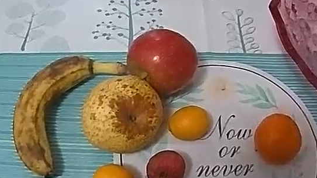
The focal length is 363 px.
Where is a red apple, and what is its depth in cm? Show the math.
Location: (161, 60)
Endpoints: (135, 37), (191, 80)
Apparent span = √((191 - 135)² + (80 - 37)²) = 71 px
Physical span ≈ 6.6 cm
Distance = focal length · physical span / apparent span = 363 · 6.6 / 71 = 33.7 cm
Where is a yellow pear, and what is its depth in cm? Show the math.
Location: (121, 112)
Endpoints: (81, 122), (163, 108)
Apparent span = √((163 - 81)² + (122 - 108)²) = 83 px
Physical span ≈ 7.1 cm
Distance = focal length · physical span / apparent span = 363 · 7.1 / 83 = 31.1 cm
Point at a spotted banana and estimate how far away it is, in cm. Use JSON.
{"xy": [36, 118], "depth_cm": 32.7}
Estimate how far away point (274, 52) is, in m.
0.397
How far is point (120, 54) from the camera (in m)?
0.400
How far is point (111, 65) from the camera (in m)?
0.371
